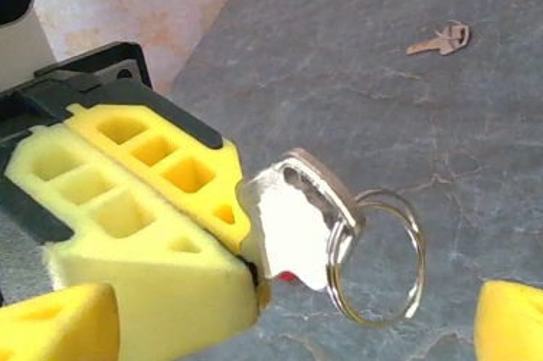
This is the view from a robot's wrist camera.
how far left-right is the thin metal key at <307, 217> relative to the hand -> 2 mm to the right.
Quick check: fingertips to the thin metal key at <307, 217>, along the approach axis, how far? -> 17 mm.
